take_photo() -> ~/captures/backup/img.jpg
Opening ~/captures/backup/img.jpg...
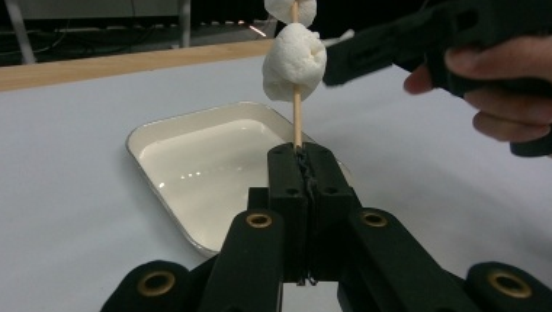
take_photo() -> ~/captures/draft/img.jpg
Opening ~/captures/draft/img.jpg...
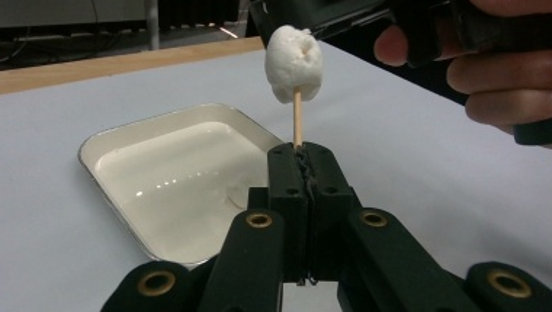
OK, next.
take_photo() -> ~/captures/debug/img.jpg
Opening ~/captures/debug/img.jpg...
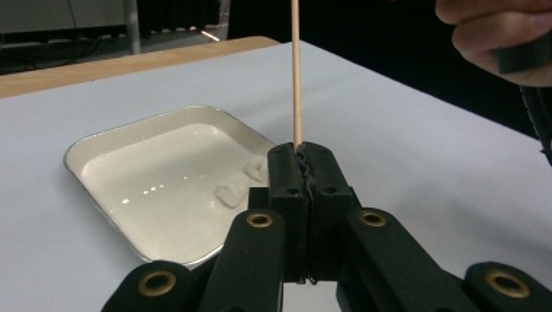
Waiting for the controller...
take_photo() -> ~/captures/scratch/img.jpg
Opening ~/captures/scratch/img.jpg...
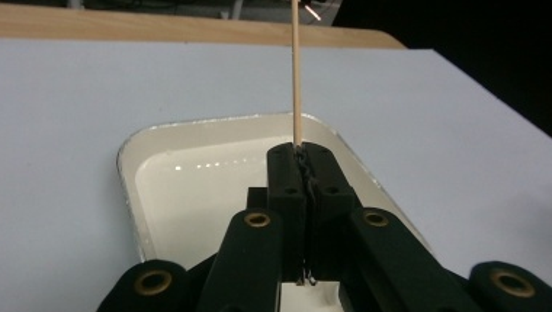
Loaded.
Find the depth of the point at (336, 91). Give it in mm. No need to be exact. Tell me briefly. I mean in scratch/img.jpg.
About 320 millimetres.
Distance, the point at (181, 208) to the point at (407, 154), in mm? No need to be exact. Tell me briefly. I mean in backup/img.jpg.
~246 millimetres
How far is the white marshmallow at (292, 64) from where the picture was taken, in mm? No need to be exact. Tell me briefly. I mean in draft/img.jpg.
Close to 92 millimetres.
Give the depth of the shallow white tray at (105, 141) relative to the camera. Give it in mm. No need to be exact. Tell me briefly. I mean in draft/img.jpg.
Approximately 254 millimetres.
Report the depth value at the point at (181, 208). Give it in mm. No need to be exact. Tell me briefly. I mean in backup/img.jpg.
Roughly 230 millimetres from the viewpoint.
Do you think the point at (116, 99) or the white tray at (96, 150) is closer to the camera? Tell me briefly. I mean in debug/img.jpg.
The white tray at (96, 150) is the nearer one.
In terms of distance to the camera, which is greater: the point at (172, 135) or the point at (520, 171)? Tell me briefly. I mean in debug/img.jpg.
The point at (520, 171) lies farther out.
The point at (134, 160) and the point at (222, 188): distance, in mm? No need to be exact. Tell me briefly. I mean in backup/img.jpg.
Looks like 71 millimetres.
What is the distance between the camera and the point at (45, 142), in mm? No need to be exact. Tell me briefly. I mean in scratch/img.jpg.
It's about 178 millimetres away.
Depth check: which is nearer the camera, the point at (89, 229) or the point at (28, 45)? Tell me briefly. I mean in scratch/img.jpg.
I'd say the point at (89, 229).
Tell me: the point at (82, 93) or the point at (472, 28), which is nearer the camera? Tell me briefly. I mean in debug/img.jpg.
Closer: the point at (472, 28)
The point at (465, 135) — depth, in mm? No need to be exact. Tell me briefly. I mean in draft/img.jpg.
Close to 410 millimetres.
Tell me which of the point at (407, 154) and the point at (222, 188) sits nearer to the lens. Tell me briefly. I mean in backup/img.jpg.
The nearer one is the point at (222, 188).
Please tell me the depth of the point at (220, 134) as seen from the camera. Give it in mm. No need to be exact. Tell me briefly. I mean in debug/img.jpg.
Roughly 317 millimetres from the viewpoint.
